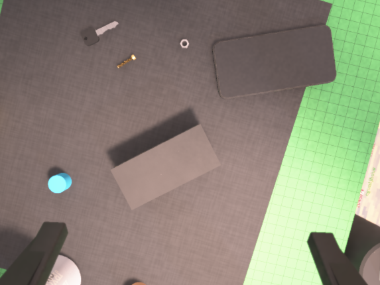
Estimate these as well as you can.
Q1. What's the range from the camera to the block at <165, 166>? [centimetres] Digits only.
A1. 35.1

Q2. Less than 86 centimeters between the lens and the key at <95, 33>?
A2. Yes.

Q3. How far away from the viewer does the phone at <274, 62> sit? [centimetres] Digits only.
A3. 37.9

